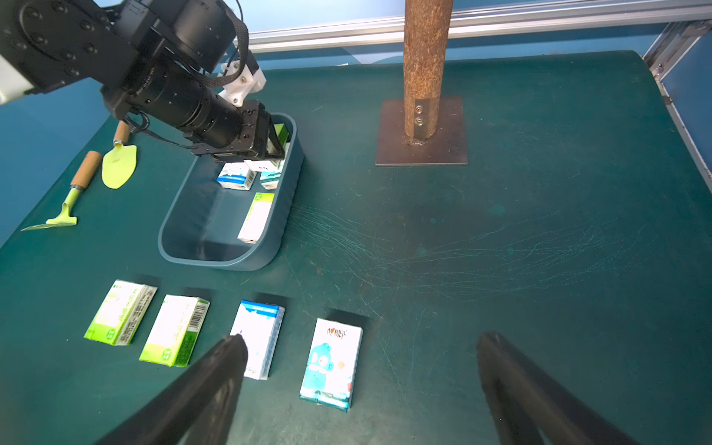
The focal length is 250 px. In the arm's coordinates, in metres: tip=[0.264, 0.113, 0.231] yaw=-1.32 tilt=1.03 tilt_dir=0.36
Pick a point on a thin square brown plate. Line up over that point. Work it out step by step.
Thin square brown plate: pixel (421, 150)
Spot straight below the gripper: (391, 369)
Offset right in the image ≈ 0.068 m
Offset up in the image ≈ 0.294 m
Image right, in the arm's axes = (cos(yaw), sin(yaw)) = (cos(-1.32), sin(-1.32)) = (0.248, -0.969)
Image up, in the arm's axes = (-sin(yaw), cos(yaw)) = (0.969, 0.248)
Move = offset right × image right + offset up × image up = 0.068 × (0.248, -0.969) + 0.294 × (0.969, 0.248) = (0.302, 0.007) m
Target = tip + move = (0.264, 0.113) + (0.302, 0.007) = (0.566, 0.120) m
Distance to move = √(0.302² + 0.007²) = 0.302 m
Lined up to begin with (within 0.02 m)? 0.302 ≥ 0.02, so no
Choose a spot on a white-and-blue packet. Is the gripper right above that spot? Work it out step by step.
White-and-blue packet: pixel (258, 339)
Spot straight below the gripper: (391, 369)
Offset right in the image ≈ -0.155 m
Offset up in the image ≈ 0.026 m
Image right, in the arm's axes = (cos(yaw), sin(yaw)) = (cos(-1.32), sin(-1.32)) = (0.248, -0.969)
Image up, in the arm's axes = (-sin(yaw), cos(yaw)) = (0.969, 0.248)
Move = offset right × image right + offset up × image up = -0.155 × (0.248, -0.969) + 0.026 × (0.969, 0.248) = (-0.013, 0.157) m
Target = tip + move = (0.264, 0.113) + (-0.013, 0.157) = (0.251, 0.270) m
Distance to move = √((-0.013)² + 0.157²) = 0.158 m
Lined up (within 0.02 m)? 0.158 ≥ 0.02, so no
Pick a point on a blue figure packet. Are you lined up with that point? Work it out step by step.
Blue figure packet: pixel (332, 364)
Spot straight below the gripper: (391, 369)
Offset right in the image ≈ -0.063 m
Offset up in the image ≈ 0.004 m
Image right, in the arm's axes = (cos(yaw), sin(yaw)) = (cos(-1.32), sin(-1.32)) = (0.248, -0.969)
Image up, in the arm's axes = (-sin(yaw), cos(yaw)) = (0.969, 0.248)
Move = offset right × image right + offset up × image up = -0.063 × (0.248, -0.969) + 0.004 × (0.969, 0.248) = (-0.012, 0.062) m
Target = tip + move = (0.264, 0.113) + (-0.012, 0.062) = (0.252, 0.175) m
Distance to move = √((-0.012)² + 0.062²) = 0.063 m
Lined up (within 0.02 m)? 0.063 ≥ 0.02, so no
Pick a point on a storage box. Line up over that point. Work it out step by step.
Storage box: pixel (228, 266)
Spot straight below the gripper: (391, 369)
Offset right in the image ≈ -0.188 m
Offset up in the image ≈ 0.099 m
Image right, in the arm's axes = (cos(yaw), sin(yaw)) = (cos(-1.32), sin(-1.32)) = (0.248, -0.969)
Image up, in the arm's axes = (-sin(yaw), cos(yaw)) = (0.969, 0.248)
Move = offset right × image right + offset up × image up = -0.188 × (0.248, -0.969) + 0.099 × (0.969, 0.248) = (0.049, 0.207) m
Target = tip + move = (0.264, 0.113) + (0.049, 0.207) = (0.313, 0.320) m
Distance to move = √(0.049² + 0.207²) = 0.213 m
Lined up to begin with (within 0.02 m)? 0.213 ≥ 0.02, so no
